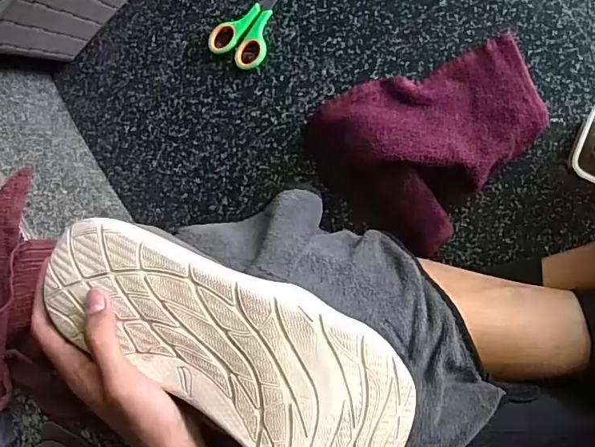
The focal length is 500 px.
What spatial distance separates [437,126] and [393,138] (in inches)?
1.78

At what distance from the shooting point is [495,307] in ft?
1.161

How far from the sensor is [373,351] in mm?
286

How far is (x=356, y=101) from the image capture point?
1.471 feet

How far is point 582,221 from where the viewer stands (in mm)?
440

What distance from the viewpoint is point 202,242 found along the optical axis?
0.360 m

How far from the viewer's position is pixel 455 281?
0.371 metres

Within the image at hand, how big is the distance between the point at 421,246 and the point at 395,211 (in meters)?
0.043

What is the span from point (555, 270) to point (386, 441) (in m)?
0.227

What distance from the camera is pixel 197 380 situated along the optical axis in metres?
0.291

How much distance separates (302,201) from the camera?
38.1 centimetres

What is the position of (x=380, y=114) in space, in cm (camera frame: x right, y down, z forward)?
(7.1, -10.0, 44.2)

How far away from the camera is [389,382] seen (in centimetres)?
29.1

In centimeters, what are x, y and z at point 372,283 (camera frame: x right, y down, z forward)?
(5.3, 4.2, 34.0)

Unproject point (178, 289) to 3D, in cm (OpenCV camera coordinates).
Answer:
(-7.2, 3.5, 28.7)
